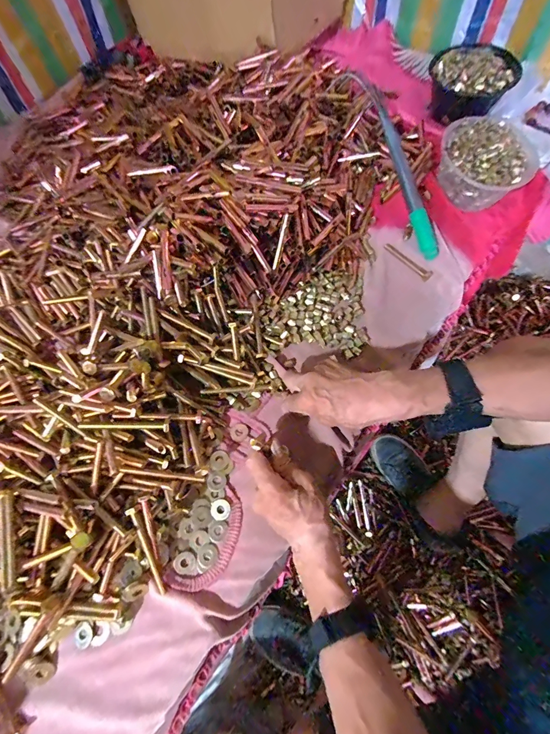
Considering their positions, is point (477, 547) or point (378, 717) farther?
point (477, 547)

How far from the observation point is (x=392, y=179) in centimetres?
65.2

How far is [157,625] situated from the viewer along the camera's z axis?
1.265 ft

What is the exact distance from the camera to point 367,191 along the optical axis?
642 millimetres

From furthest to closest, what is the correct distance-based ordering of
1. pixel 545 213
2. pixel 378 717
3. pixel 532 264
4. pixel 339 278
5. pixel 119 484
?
1. pixel 532 264
2. pixel 545 213
3. pixel 339 278
4. pixel 119 484
5. pixel 378 717

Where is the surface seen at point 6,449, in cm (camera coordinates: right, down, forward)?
(-35.1, 10.8, 44.6)

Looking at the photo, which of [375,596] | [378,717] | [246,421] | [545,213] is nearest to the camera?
[378,717]

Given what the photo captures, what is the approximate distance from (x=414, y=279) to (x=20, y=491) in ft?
2.108

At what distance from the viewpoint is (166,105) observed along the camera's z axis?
0.661 meters

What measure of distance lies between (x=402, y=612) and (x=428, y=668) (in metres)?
0.100

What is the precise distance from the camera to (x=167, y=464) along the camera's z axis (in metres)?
0.415

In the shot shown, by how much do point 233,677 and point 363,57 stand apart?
4.575 ft

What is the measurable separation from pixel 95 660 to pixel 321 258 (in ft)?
1.978

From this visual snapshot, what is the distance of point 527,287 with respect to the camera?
0.976 m

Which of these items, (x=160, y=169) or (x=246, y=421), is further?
(x=160, y=169)

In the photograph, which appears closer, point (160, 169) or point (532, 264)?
point (160, 169)

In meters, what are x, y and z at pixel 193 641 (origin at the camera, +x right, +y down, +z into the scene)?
(-0.090, 0.305, 0.379)

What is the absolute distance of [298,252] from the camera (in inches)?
21.20

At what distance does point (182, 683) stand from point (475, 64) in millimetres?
1070

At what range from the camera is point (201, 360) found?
0.471m

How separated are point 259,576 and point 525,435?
37.3 cm

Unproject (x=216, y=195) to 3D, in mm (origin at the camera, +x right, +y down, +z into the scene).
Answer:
(-87, -252, 502)

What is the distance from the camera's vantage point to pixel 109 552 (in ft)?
1.264
